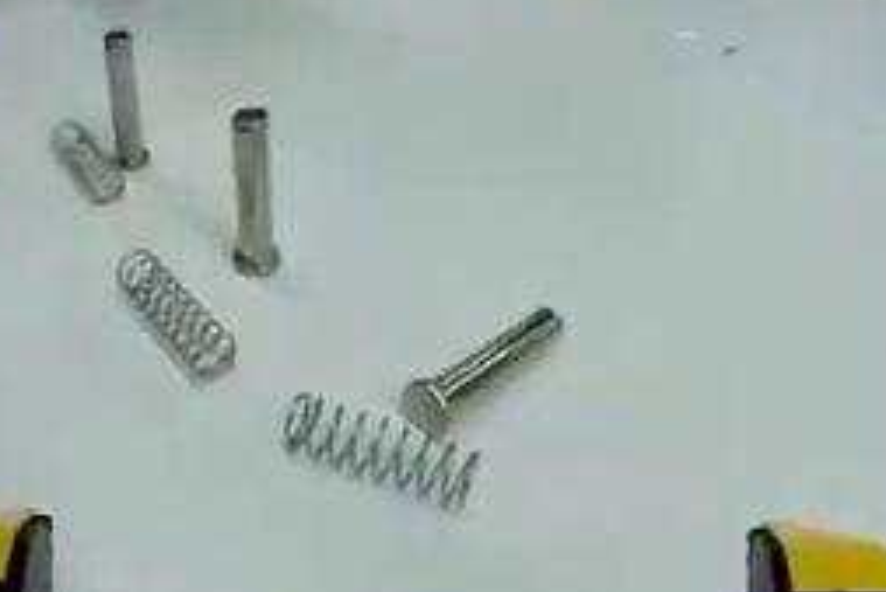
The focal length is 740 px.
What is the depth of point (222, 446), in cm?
19.2
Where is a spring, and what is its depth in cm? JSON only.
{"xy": [379, 450], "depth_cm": 19.5}
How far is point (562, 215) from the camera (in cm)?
29.3
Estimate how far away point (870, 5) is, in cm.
66.9
